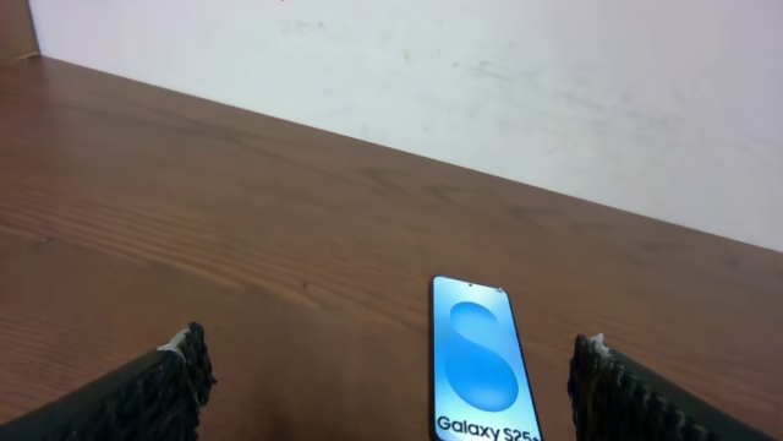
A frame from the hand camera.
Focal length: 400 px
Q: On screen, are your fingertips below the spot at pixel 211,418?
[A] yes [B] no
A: B
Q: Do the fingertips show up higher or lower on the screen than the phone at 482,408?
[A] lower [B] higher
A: B
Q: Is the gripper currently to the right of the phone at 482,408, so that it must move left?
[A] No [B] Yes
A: A
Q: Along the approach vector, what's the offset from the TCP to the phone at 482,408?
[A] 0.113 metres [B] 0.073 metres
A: A
